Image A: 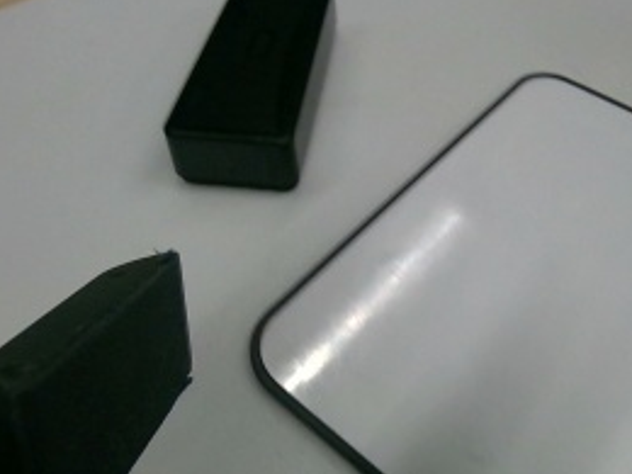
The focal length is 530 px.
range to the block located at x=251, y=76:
22.2 cm
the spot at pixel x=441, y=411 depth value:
15.8 cm
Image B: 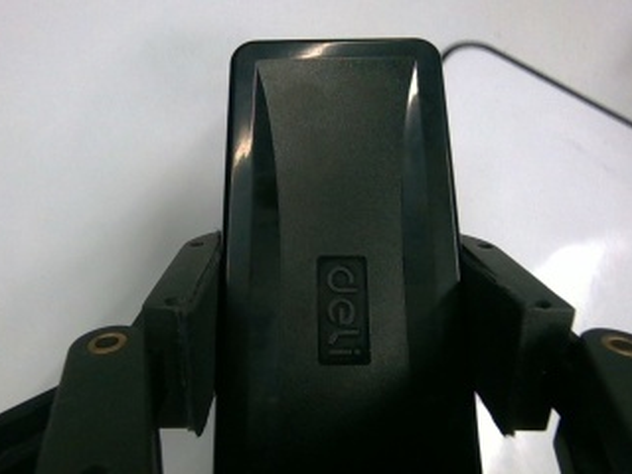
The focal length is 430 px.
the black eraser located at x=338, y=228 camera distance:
8.1 cm
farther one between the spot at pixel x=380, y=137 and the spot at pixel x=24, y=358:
the spot at pixel x=24, y=358
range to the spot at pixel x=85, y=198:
16.9 cm
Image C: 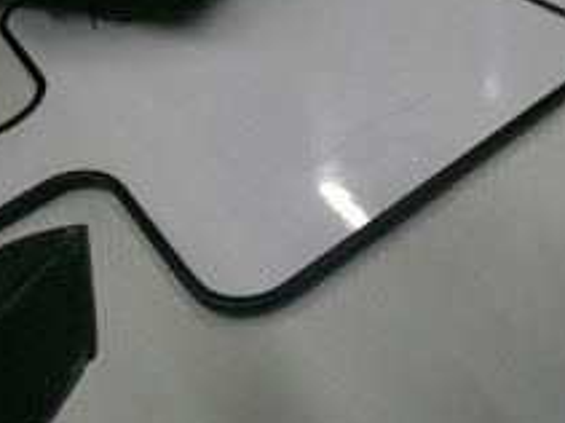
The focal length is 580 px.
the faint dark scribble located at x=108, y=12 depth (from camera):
25.1 cm
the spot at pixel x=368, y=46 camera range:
20.9 cm
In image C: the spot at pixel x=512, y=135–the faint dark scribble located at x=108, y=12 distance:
17.6 cm
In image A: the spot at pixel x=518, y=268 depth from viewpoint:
18.7 cm
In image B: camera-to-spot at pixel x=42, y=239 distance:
16.1 cm
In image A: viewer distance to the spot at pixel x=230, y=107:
21.1 cm
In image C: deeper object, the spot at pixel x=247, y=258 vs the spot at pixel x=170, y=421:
the spot at pixel x=247, y=258
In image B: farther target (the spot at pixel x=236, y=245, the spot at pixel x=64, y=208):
the spot at pixel x=64, y=208
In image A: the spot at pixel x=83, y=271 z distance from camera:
20.3 cm
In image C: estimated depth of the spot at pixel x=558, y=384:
12.9 cm
